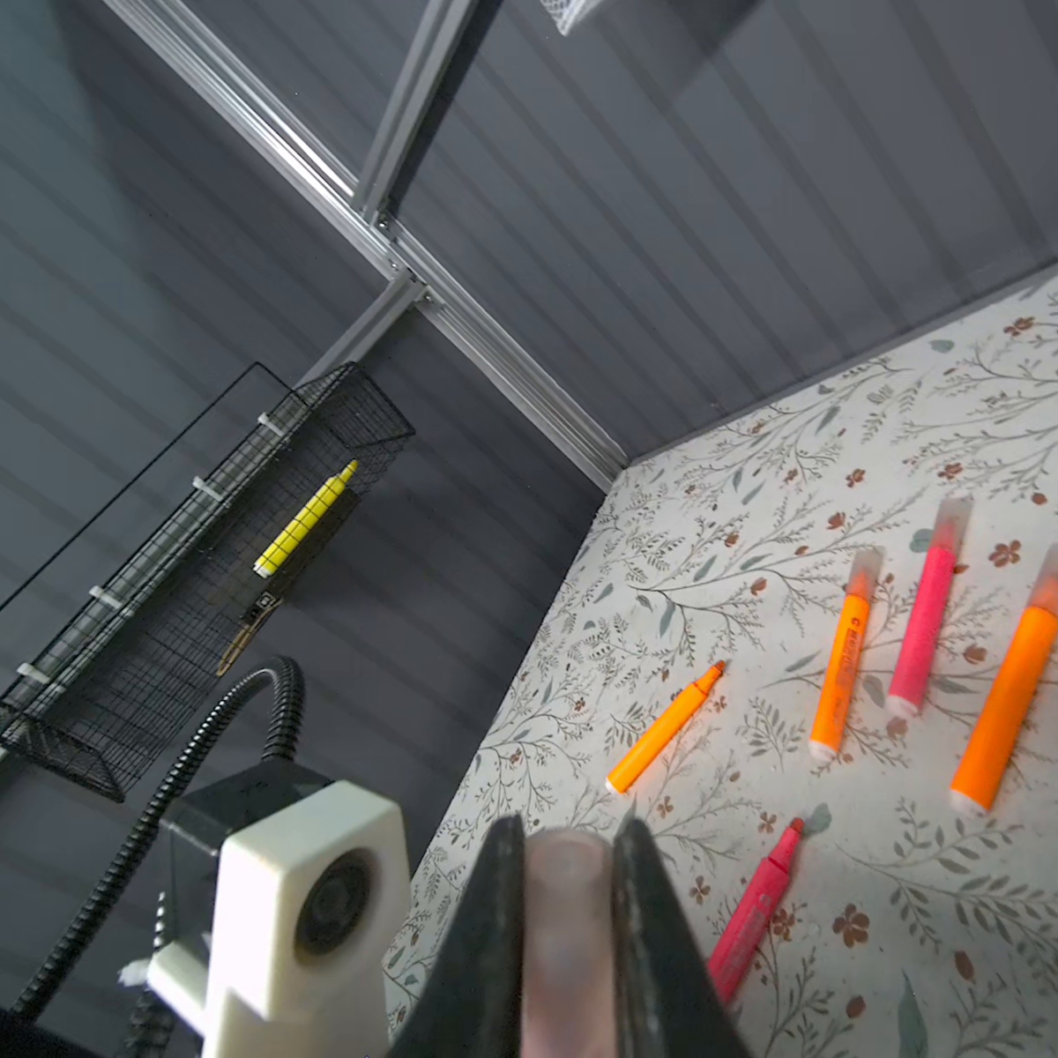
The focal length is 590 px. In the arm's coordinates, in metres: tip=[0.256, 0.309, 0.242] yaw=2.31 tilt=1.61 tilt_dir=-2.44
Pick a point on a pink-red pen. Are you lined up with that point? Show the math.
Pink-red pen: pixel (756, 906)
Where the gripper would land if lowered straight down: (565, 855)
Gap right in the image ≈ -0.078 m (measured in the arm's xy plane; from this camera angle, the point appears right of the landing spot)
Gap up in the image ≈ 0.133 m (measured in the arm's xy plane; from this camera angle, the point appears below the landing spot)
Image right, in the arm's axes = (cos(yaw), sin(yaw)) = (cos(2.31), sin(2.31)) = (-0.674, 0.739)
Image up, in the arm's axes = (-sin(yaw), cos(yaw)) = (-0.739, -0.674)
Move = gap right × image right + gap up × image up = -0.078 × (-0.674, 0.739) + 0.133 × (-0.739, -0.674) = (-0.046, -0.147) m
Goal = tip + move = (0.256, 0.309) + (-0.046, -0.147) = (0.210, 0.162) m
Length of the move = √((-0.046)² + (-0.147)²) = 0.154 m
Lined up (within 0.02 m)? 0.154 ≥ 0.02, so no
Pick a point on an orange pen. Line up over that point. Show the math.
Orange pen: pixel (663, 733)
Where the gripper would land if lowered straight down: (565, 855)
Gap right in the image ≈ -0.109 m (measured in the arm's xy plane; from this camera angle, the point appears right of the landing spot)
Gap up in the image ≈ 0.270 m
Image right, in the arm's axes = (cos(yaw), sin(yaw)) = (cos(2.31), sin(2.31)) = (-0.674, 0.739)
Image up, in the arm's axes = (-sin(yaw), cos(yaw)) = (-0.739, -0.674)
Move = gap right × image right + gap up × image up = -0.109 × (-0.674, 0.739) + 0.270 × (-0.739, -0.674) = (-0.126, -0.263) m
Goal = tip + move = (0.256, 0.309) + (-0.126, -0.263) = (0.130, 0.046) m
Length of the move = √((-0.126)² + (-0.263)²) = 0.292 m
Already lined up (within 0.02 m)? 0.292 ≥ 0.02, so no
